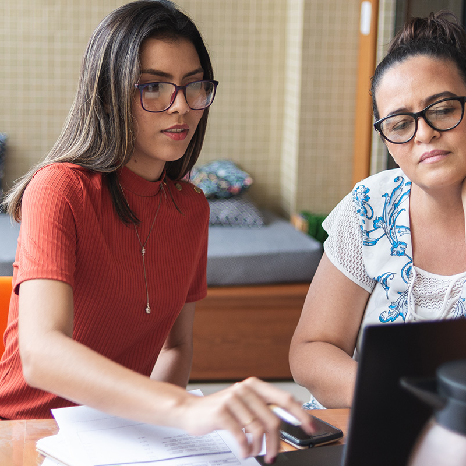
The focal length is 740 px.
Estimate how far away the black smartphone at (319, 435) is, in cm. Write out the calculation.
Edge pixels: (281, 438), (338, 428)
Real size across the line of sight ≈ 8.7 cm
Size in the image = sqrt((338 - 281)^2 + (438 - 428)^2) = 58 px
Distance = focal length * real size / size in the image = 740 * 8.7 / 58 = 111.0 cm
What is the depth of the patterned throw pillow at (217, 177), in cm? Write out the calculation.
Edge pixels: (190, 180), (253, 180)
Real size across the line of sight ≈ 34.2 cm
Size in the image = 253 - 190 = 63 px
Distance = focal length * real size / size in the image = 740 * 34.2 / 63 = 401.7 cm
